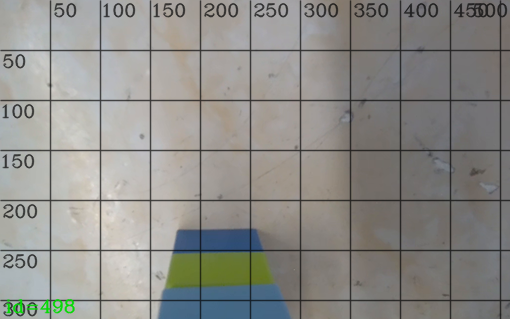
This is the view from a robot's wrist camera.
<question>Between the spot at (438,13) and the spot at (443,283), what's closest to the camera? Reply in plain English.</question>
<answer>The spot at (438,13) is closer to the camera.</answer>
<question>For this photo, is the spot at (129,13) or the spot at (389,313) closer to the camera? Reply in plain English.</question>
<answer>The spot at (129,13) is closer to the camera.</answer>
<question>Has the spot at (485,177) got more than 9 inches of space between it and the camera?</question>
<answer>No</answer>
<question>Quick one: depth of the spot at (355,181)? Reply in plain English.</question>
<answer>I'd say 5.1 inches.</answer>
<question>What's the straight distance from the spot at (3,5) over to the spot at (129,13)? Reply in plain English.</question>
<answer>Estimated: 1.5 inches.</answer>
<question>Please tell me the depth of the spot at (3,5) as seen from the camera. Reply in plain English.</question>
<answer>4.0 inches from the camera.</answer>
